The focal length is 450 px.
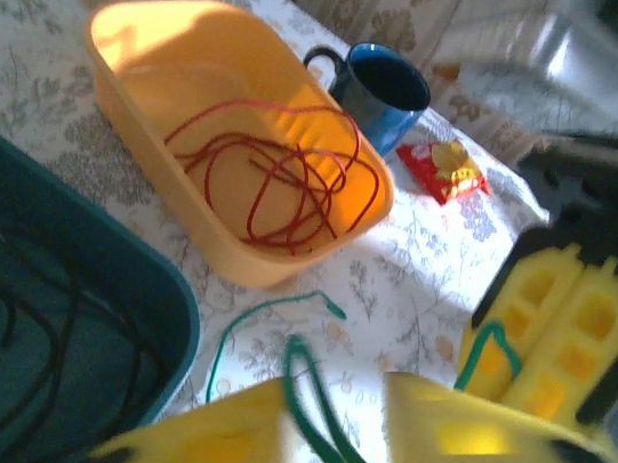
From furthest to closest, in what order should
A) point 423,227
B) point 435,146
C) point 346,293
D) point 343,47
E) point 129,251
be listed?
point 343,47 > point 435,146 > point 423,227 > point 346,293 > point 129,251

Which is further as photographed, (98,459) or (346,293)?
(346,293)

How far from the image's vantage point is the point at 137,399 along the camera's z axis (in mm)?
257

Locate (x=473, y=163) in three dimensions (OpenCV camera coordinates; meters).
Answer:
(0.184, -0.076, 0.487)

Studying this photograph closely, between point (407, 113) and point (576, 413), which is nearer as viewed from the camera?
point (576, 413)

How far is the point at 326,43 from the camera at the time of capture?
546 millimetres

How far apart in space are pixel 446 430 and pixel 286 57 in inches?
14.79

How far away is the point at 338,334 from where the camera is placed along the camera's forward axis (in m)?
0.340

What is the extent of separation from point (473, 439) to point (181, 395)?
0.778 feet

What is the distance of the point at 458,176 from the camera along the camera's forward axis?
18.41 inches

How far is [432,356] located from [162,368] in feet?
0.705

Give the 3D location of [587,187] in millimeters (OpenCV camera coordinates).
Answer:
(81, -13, 124)

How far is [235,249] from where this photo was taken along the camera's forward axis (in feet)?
0.876

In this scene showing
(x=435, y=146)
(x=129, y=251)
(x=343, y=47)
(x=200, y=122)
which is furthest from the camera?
(x=343, y=47)

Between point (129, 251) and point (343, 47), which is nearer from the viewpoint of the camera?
point (129, 251)

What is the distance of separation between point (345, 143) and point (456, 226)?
0.169 m

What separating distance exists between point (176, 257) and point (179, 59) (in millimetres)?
192

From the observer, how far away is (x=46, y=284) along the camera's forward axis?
0.272 m

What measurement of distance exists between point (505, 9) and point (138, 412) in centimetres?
24.8

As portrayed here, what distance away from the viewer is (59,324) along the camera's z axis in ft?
0.867

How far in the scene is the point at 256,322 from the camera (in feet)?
1.045

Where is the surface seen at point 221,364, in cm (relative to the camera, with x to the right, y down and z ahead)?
(-5.7, 8.7, 29.3)

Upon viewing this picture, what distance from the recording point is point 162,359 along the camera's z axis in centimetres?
26.7
